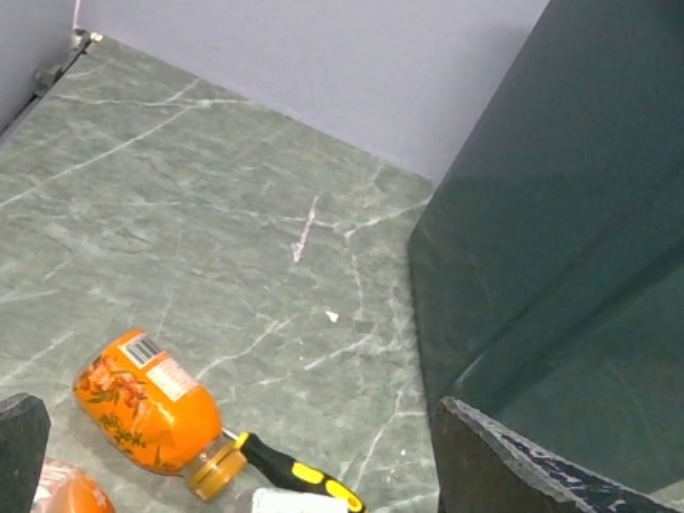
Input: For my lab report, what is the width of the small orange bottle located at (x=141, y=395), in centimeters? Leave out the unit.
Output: 6.5
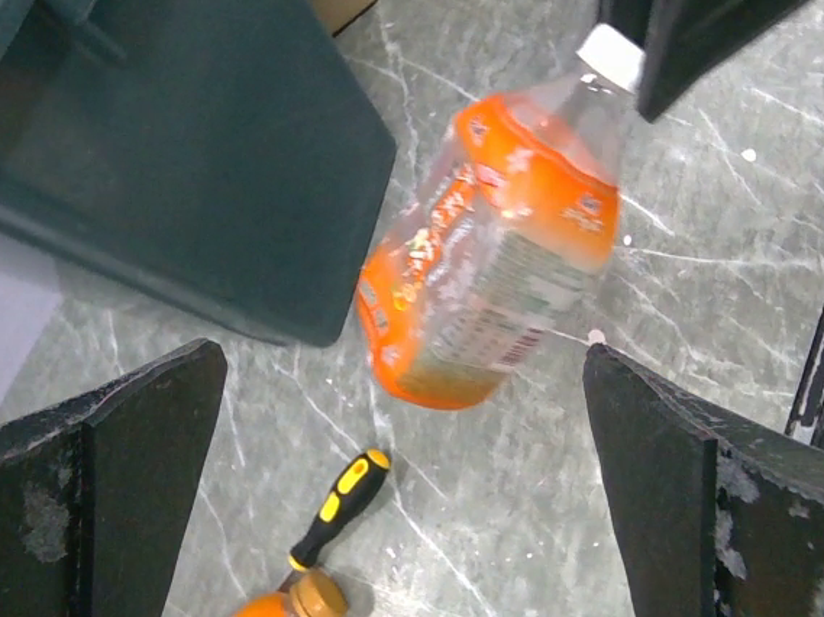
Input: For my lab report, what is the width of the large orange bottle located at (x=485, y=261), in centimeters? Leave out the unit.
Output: 9.5
